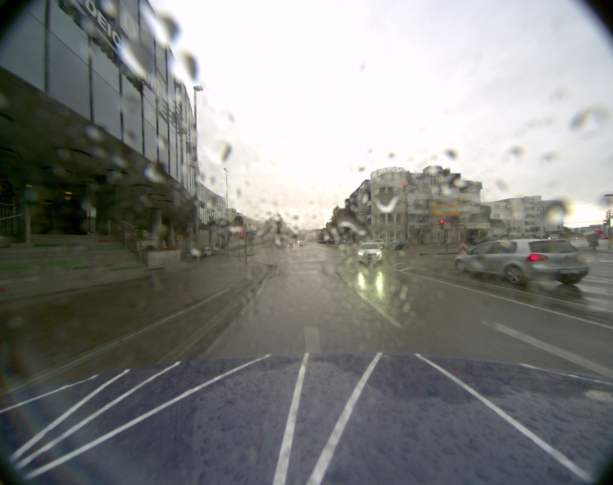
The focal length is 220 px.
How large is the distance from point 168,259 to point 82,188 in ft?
23.9

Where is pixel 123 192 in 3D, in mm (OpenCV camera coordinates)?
(-12074, -3402, 14104)

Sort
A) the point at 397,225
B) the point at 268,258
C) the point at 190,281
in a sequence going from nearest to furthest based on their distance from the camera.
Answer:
the point at 190,281 < the point at 268,258 < the point at 397,225

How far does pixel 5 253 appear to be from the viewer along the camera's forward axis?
22.7 ft

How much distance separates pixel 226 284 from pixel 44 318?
4.73 metres

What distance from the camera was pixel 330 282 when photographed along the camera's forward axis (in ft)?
28.2

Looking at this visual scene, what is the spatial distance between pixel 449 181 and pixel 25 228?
2491 inches

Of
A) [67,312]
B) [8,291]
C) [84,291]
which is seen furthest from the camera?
[84,291]

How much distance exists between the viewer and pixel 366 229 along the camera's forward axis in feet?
202

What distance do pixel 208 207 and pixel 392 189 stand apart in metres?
40.7

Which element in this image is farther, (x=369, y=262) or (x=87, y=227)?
(x=369, y=262)

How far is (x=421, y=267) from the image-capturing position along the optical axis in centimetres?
1162

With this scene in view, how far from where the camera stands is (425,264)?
12.7 meters

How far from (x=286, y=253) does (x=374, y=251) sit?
17.3 metres

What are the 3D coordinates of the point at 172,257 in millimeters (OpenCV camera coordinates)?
(-7302, 663, 11645)

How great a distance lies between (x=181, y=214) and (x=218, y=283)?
2066 cm

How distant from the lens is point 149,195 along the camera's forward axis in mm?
14864

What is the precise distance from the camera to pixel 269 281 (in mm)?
9966

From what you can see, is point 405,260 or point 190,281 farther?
point 405,260

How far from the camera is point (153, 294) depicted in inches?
276

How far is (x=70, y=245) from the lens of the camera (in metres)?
8.91

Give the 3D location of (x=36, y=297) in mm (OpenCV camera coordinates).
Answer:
(-7825, 1526, 6217)

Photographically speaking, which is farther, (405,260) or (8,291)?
(405,260)
